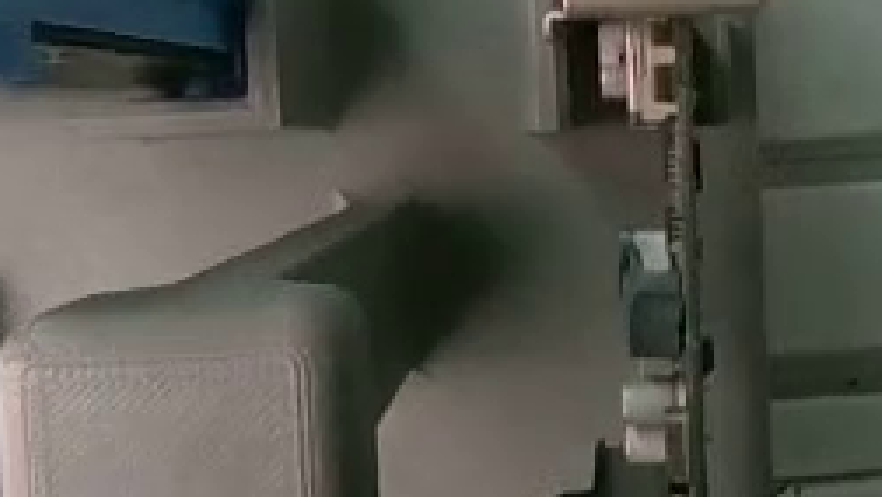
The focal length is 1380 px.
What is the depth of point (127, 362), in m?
0.110
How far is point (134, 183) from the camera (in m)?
0.249
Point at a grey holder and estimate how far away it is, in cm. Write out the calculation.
Pixel: (187, 428)
Edge pixels: (2, 450), (376, 427)
Size in pixels = sqrt((376 - 2)^2 + (450 - 427)^2) = 375 px
Real size: about 3.0 cm
Distance from the camera = focal length * real size / size in pixels = 1380 * 3.0 / 375 = 11.0 cm
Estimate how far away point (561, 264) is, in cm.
25.1
